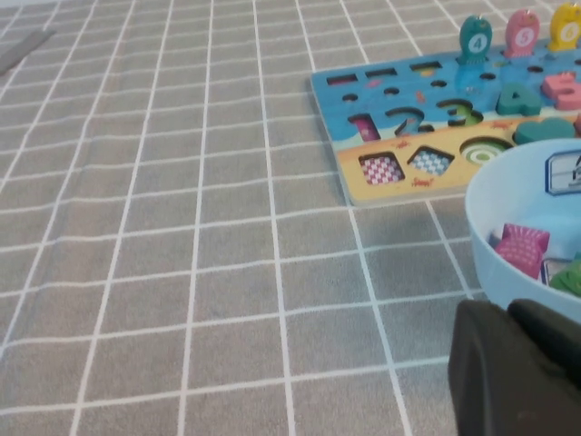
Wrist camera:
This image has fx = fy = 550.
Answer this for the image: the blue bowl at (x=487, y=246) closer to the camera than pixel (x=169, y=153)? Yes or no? yes
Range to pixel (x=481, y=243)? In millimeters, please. 245 mm
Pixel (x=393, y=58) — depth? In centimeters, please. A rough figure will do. 50 cm
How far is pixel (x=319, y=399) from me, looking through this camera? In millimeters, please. 242 mm
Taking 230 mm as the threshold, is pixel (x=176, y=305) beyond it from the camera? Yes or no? yes
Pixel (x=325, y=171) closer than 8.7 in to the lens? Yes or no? no
